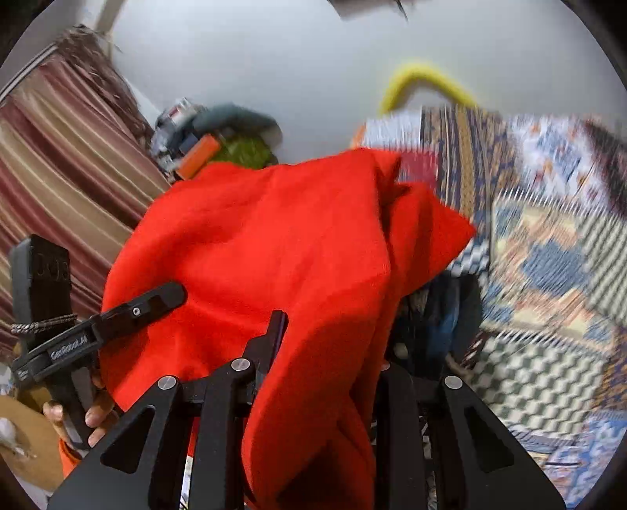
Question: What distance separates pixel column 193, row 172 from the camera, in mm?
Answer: 1117 millimetres

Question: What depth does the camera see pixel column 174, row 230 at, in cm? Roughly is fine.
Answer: 14 centimetres

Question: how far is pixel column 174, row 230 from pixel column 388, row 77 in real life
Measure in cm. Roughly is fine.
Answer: 115 centimetres

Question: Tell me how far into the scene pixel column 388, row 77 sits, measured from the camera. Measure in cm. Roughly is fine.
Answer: 81 centimetres

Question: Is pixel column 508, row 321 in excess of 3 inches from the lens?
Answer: yes

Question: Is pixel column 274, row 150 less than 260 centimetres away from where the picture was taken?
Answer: yes

